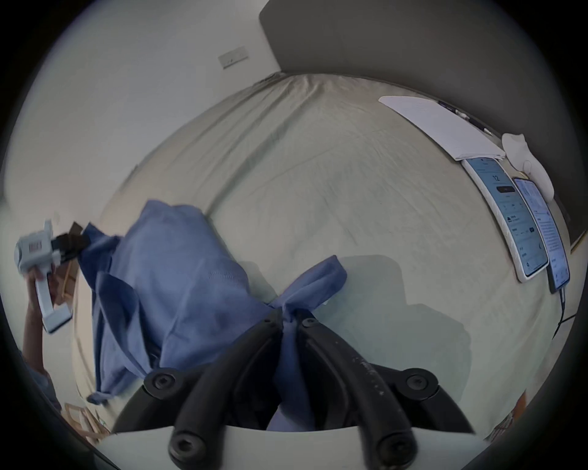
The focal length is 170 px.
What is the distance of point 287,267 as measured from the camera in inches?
5.66

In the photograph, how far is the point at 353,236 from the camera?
139 mm

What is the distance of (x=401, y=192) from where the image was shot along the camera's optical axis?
0.143 metres

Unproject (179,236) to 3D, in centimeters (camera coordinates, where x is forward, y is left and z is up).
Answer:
(19.1, 14.6, -0.2)

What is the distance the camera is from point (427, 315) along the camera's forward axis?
0.299ft

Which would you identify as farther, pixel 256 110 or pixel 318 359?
pixel 256 110

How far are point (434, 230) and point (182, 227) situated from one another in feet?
0.914

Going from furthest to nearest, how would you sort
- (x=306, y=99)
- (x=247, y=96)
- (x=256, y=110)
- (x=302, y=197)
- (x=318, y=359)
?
(x=247, y=96) > (x=256, y=110) > (x=306, y=99) > (x=302, y=197) > (x=318, y=359)

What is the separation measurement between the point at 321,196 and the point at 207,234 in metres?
0.134

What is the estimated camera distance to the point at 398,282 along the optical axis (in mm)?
110

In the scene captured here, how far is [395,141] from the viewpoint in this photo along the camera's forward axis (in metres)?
0.180

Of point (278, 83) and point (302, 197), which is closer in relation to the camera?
point (302, 197)

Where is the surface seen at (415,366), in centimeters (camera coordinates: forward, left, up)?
(7.7, -8.3, -9.0)

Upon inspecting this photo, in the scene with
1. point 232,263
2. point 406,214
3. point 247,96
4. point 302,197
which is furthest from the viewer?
point 247,96

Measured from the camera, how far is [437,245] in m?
0.110

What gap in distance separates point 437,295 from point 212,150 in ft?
1.470

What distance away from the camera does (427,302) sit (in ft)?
0.312

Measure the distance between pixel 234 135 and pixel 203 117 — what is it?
2.176 feet

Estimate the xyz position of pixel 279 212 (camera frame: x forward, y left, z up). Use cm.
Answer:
(17.6, 1.5, 2.4)

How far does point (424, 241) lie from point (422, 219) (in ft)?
0.070

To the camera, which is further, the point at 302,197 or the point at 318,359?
the point at 302,197

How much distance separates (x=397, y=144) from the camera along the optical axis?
175 mm

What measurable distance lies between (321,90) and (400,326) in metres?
0.532
